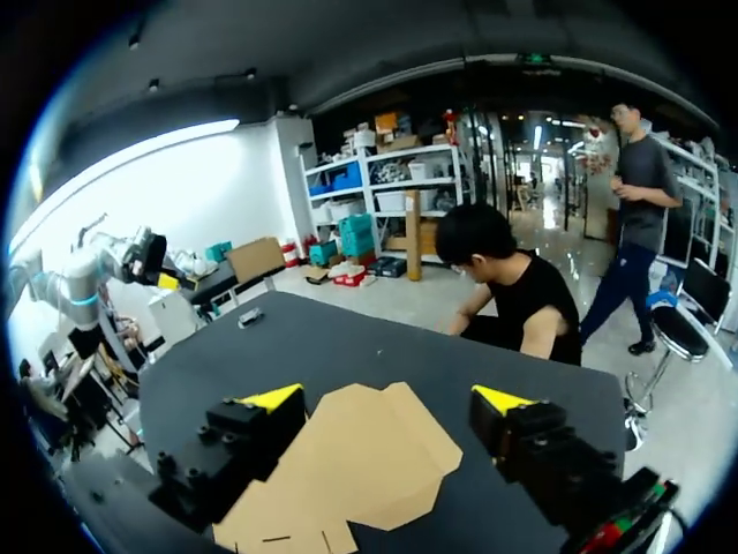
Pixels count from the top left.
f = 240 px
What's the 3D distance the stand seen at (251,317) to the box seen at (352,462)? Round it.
60 centimeters
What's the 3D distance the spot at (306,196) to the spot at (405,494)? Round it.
391 centimeters
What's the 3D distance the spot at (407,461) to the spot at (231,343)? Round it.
61 centimeters
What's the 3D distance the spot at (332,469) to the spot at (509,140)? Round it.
525 centimeters
